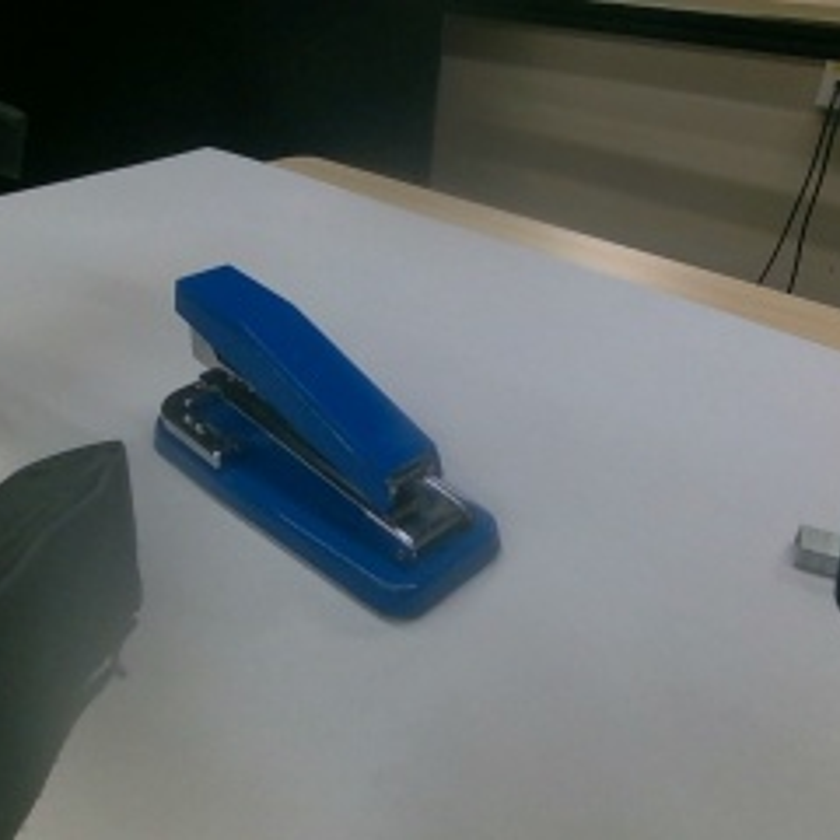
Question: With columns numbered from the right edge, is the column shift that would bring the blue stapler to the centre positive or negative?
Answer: Negative.

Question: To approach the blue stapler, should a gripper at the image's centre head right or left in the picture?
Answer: Left.

